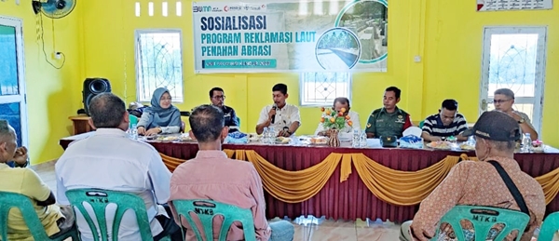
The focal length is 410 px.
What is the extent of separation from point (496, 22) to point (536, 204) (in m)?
4.33

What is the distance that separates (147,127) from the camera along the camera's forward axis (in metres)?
4.25

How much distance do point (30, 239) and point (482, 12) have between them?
5.41 metres

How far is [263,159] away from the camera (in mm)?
3383

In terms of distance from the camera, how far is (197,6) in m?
5.75

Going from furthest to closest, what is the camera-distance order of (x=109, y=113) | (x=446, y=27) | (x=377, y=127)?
(x=446, y=27) > (x=377, y=127) > (x=109, y=113)

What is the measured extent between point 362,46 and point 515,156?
272 cm

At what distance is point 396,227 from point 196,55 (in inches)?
148

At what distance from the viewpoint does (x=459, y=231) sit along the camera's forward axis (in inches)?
63.3

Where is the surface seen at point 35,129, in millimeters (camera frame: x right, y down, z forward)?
(-3256, 125, 5449)

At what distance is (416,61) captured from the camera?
17.6ft

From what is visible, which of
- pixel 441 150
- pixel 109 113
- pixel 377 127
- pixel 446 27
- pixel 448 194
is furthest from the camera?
pixel 446 27

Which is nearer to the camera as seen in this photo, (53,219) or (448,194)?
(448,194)

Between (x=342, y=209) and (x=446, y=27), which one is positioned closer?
(x=342, y=209)

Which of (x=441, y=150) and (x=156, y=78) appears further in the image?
(x=156, y=78)

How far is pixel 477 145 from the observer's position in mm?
1748

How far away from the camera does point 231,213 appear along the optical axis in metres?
1.64

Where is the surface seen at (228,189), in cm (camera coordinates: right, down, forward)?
(-21, 29, 171)

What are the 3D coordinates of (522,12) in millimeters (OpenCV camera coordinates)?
(3083, -1373, 5180)

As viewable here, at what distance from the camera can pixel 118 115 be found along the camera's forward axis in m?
1.97

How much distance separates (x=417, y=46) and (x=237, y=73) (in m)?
2.49

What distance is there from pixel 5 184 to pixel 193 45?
14.0 ft

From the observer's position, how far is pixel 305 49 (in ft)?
18.2
